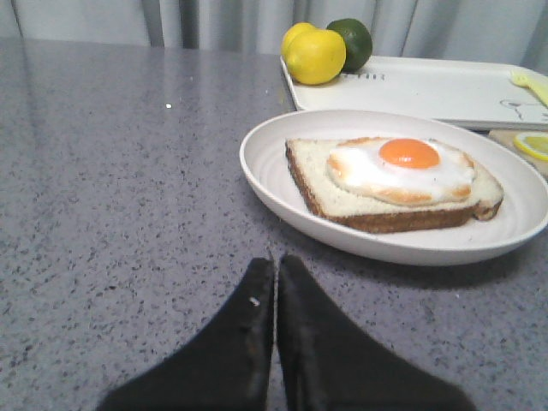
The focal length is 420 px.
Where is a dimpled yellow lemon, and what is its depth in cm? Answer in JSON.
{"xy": [317, 53], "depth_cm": 48.8}
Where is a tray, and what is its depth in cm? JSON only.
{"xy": [467, 94], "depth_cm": 53.5}
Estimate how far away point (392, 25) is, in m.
0.675
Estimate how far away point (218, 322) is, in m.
0.082
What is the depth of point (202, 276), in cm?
21.3
